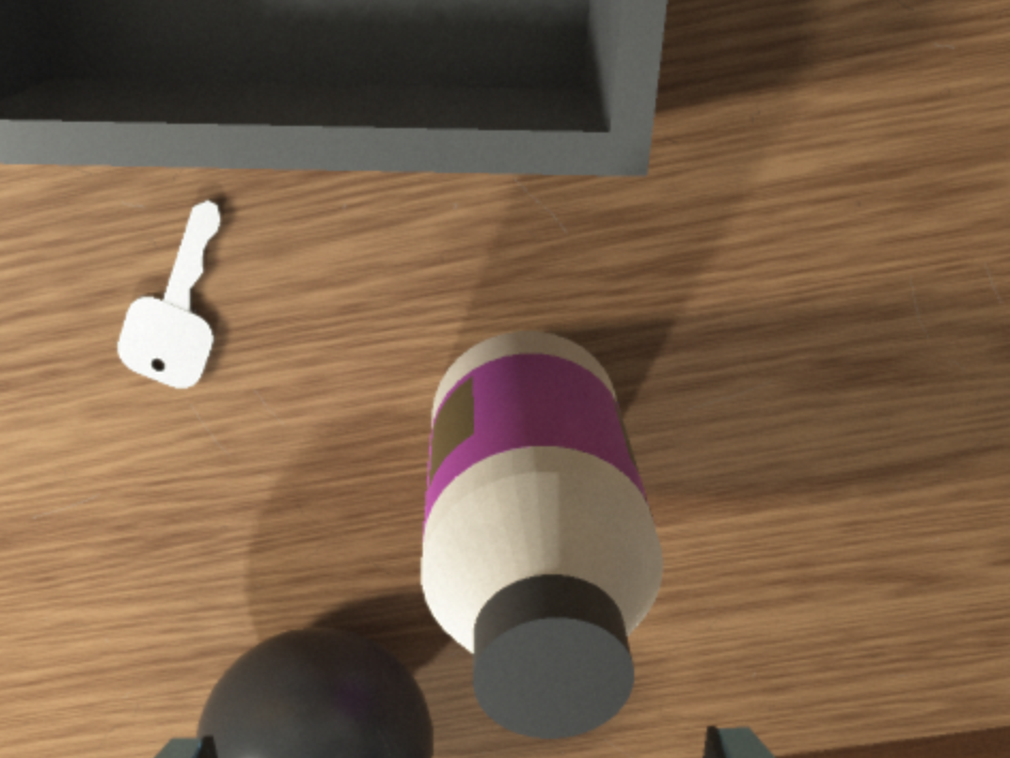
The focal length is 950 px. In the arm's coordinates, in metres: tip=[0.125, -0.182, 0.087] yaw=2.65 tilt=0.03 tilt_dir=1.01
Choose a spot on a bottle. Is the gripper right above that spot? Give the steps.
Bottle: pixel (539, 532)
Spot straight below the gripper: (464, 344)
Error right in the image ≈ 0.015 m
Error up in the image ≈ -0.005 m
Image right, in the arm's axes = (cos(yaw), sin(yaw)) = (cos(2.65), sin(2.65)) = (-0.882, 0.472)
Image up, in the arm's axes = (-sin(yaw), cos(yaw)) = (-0.472, -0.882)
Move = error right × image right + error up × image up = 0.015 × (-0.882, 0.472) + (-0.005) × (-0.472, -0.882) = (-0.011, 0.011) m
New position = tip + move = (0.125, -0.182) + (-0.011, 0.011) = (0.114, -0.171) m
Distance to move = √((-0.011)² + 0.011²) = 0.016 m
Lined up (within 0.02 m)? 0.016 < 0.02, so yes
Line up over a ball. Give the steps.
Ball: pixel (317, 748)
Spot straight below the gripper: (464, 344)
Error right in the image ≈ -0.041 m
Error up in the image ≈ -0.089 m
Image right, in the arm's axes = (cos(yaw), sin(yaw)) = (cos(2.65), sin(2.65)) = (-0.882, 0.472)
Image up, in the arm's axes = (-sin(yaw), cos(yaw)) = (-0.472, -0.882)
Move = error right × image right + error up × image up = -0.041 × (-0.882, 0.472) + (-0.089) × (-0.472, -0.882) = (0.078, 0.059) m
New position = tip + move = (0.125, -0.182) + (0.078, 0.059) = (0.203, -0.123) m
Distance to move = √(0.078² + 0.059²) = 0.098 m
Lined up before the move (within 0.02 m)? 0.098 ≥ 0.02, so no
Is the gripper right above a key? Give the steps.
Key: pixel (174, 312)
Spot straight below the gripper: (464, 344)
Error right in the image ≈ -0.075 m
Error up in the image ≈ 0.012 m
Image right, in the arm's axes = (cos(yaw), sin(yaw)) = (cos(2.65), sin(2.65)) = (-0.882, 0.472)
Image up, in the arm's axes = (-sin(yaw), cos(yaw)) = (-0.472, -0.882)
Move = error right × image right + error up × image up = -0.075 × (-0.882, 0.472) + 0.012 × (-0.472, -0.882) = (0.060, -0.046) m
New position = tip + move = (0.125, -0.182) + (0.060, -0.046) = (0.185, -0.228) m
Distance to move = √(0.060² + (-0.046)²) = 0.076 m
Lined up (within 0.02 m)? 0.076 ≥ 0.02, so no
